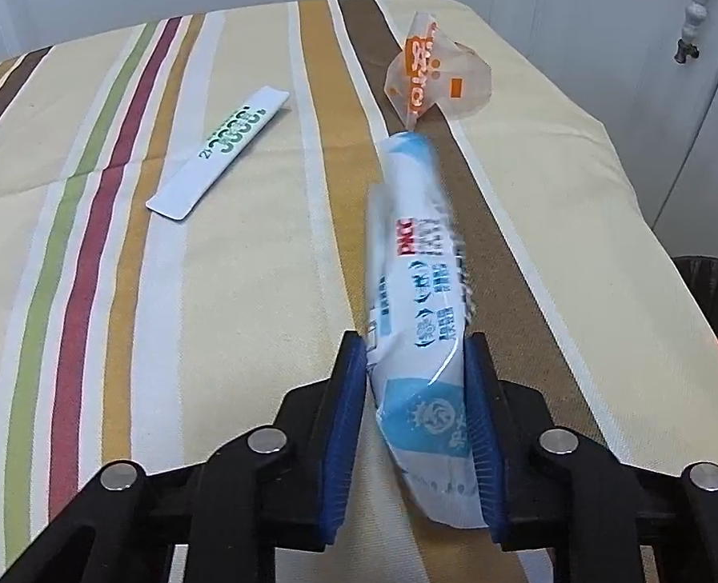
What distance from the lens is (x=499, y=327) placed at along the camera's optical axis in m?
0.157

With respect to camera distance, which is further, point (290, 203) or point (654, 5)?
point (654, 5)

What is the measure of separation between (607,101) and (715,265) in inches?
11.09

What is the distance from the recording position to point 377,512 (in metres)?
0.123

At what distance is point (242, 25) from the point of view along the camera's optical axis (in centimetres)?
31.9

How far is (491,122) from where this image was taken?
0.742ft

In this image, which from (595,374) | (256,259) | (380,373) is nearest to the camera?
(380,373)

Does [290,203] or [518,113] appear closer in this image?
[290,203]

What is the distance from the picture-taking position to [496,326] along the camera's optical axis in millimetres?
157

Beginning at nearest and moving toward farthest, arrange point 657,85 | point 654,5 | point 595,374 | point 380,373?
point 380,373 → point 595,374 → point 654,5 → point 657,85

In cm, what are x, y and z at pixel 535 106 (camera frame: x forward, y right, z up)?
(23.5, 9.2, 9.7)

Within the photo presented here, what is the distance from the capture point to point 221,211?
0.194 metres

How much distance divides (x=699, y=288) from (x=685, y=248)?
0.137 meters

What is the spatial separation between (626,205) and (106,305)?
21.4 centimetres

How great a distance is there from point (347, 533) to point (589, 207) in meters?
0.155

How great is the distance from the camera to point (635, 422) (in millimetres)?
131

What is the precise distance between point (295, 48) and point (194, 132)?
10.3 centimetres

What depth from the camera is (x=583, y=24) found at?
530mm

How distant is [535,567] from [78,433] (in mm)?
139

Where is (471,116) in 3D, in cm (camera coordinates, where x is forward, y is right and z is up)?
(23.0, 5.5, 8.7)

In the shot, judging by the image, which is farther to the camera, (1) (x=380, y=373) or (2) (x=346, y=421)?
(1) (x=380, y=373)

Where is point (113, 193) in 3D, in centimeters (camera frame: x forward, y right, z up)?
(20.5, -11.4, 4.1)

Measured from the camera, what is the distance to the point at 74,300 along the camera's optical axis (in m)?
0.169
